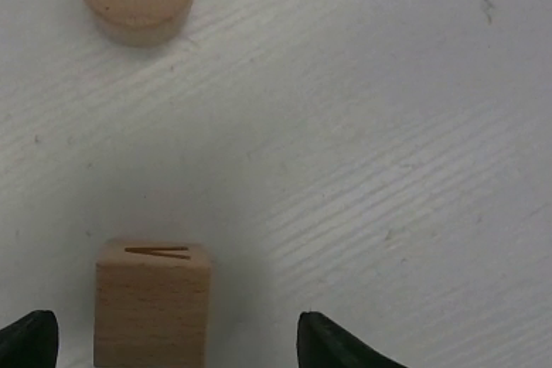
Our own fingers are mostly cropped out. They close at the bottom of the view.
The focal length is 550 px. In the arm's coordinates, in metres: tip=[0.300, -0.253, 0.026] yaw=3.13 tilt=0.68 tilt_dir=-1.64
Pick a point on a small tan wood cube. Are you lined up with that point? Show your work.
Small tan wood cube: pixel (153, 286)
Spot straight below the gripper: (171, 349)
Error right in the image ≈ -0.005 m
Error up in the image ≈ 0.018 m
Image right, in the arm's axes = (cos(yaw), sin(yaw)) = (cos(3.13), sin(3.13)) = (-1.000, 0.012)
Image up, in the arm's axes = (-sin(yaw), cos(yaw)) = (-0.012, -1.000)
Move = error right × image right + error up × image up = -0.005 × (-1.000, 0.012) + 0.018 × (-0.012, -1.000) = (0.005, -0.018) m
New position = tip + move = (0.300, -0.253) + (0.005, -0.018) = (0.305, -0.271) m
Length of the move = √(0.005² + (-0.018)²) = 0.019 m
Lined up (within 0.02 m)? 0.019 < 0.02, so yes
